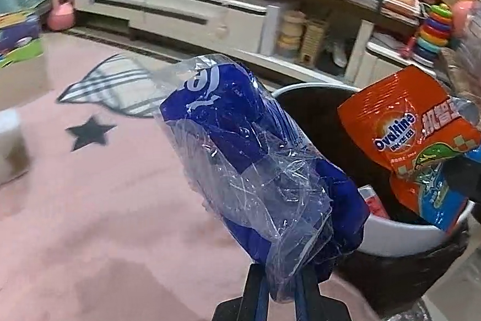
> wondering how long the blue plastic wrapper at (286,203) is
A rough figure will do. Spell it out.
Three inches.
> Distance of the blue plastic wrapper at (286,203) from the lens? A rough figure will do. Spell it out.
Four inches.
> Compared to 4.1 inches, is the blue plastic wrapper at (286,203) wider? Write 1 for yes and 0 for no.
0
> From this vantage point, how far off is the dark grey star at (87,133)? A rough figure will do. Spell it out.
Ten inches.
